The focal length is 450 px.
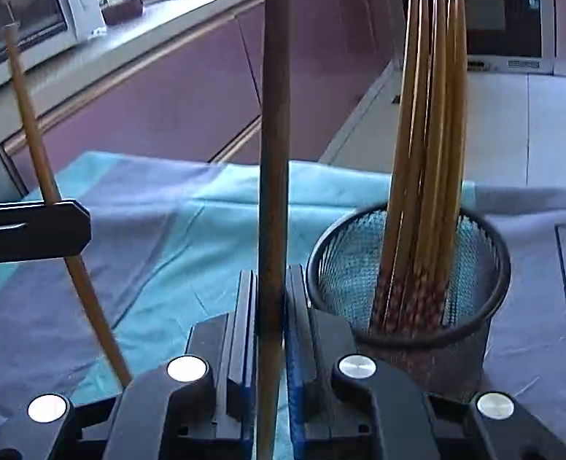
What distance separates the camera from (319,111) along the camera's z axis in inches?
61.89

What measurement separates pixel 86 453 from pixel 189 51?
3.268 feet

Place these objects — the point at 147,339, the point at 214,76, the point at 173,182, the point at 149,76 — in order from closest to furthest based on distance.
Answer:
the point at 147,339 → the point at 173,182 → the point at 149,76 → the point at 214,76

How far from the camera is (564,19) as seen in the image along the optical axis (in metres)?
1.666

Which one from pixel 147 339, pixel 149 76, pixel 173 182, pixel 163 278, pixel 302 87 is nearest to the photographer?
pixel 147 339

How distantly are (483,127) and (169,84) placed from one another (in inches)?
52.46

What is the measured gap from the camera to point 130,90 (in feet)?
2.688

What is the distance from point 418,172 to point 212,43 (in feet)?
3.091

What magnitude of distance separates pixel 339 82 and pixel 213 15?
0.802m

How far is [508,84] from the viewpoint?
190.5 centimetres

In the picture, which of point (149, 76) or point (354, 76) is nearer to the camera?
point (149, 76)

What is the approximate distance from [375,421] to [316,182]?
32.2 cm

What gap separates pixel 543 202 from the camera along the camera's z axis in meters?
0.302

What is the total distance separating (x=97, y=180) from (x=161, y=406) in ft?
1.593

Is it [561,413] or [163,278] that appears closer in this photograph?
[561,413]

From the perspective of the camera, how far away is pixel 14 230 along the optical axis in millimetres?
124

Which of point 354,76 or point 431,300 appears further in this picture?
point 354,76

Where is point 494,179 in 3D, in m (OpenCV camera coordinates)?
(0.737, -0.158, 1.432)

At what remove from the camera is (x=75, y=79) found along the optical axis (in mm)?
708

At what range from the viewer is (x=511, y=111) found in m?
1.725

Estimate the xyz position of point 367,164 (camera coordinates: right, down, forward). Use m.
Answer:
(0.321, -0.245, 1.672)

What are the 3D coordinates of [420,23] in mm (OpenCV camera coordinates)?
(68, -98, 194)

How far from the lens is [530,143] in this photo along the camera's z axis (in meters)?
1.527
